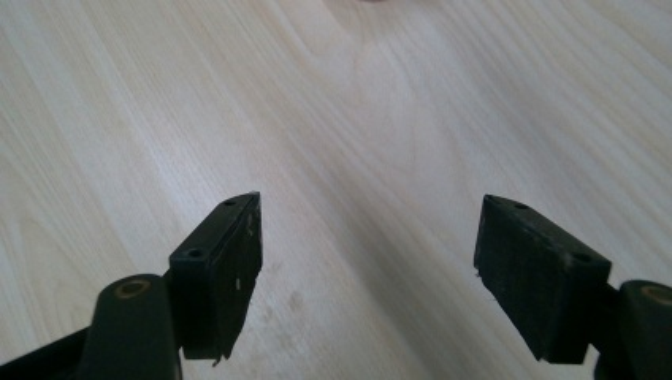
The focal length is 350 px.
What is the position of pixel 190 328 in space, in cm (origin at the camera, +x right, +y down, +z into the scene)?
(-2.8, 2.7, 6.7)

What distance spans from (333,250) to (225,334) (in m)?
0.081

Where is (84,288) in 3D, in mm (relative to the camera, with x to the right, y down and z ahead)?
(-117, 47, 160)

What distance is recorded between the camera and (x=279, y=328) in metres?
0.149

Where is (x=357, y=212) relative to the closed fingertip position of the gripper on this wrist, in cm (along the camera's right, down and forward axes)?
(0.1, 0.4, 3.7)

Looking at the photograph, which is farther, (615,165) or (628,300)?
(615,165)

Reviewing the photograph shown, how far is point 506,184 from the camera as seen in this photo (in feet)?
0.471

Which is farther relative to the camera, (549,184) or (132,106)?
(132,106)

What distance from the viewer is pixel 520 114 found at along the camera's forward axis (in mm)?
145

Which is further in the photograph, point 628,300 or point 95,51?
point 95,51

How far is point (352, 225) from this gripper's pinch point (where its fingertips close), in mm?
38

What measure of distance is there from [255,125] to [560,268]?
13.0 centimetres

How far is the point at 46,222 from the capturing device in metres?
0.165

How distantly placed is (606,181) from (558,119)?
31 mm

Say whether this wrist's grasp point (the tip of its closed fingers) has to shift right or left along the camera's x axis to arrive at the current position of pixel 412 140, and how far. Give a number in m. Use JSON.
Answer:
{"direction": "right", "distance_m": 0.025}

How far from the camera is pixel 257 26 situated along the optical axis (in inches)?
6.42

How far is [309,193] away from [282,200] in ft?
0.041

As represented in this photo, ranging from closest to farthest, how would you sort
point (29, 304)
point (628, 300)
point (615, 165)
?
point (628, 300) < point (615, 165) < point (29, 304)

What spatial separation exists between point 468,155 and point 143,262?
6.04 inches

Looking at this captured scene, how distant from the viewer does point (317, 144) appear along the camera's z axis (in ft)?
0.507

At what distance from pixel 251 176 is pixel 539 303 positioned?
121mm

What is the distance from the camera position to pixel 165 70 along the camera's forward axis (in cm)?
16.6

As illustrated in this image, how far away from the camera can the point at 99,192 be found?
16.4cm

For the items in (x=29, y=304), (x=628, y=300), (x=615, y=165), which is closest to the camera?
(x=628, y=300)

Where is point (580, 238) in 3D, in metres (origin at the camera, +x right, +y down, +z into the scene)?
(0.100, 0.020, 0.139)

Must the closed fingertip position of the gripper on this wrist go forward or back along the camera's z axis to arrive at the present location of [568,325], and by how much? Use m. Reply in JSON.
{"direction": "back", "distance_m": 0.045}

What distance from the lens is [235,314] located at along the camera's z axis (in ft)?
0.250
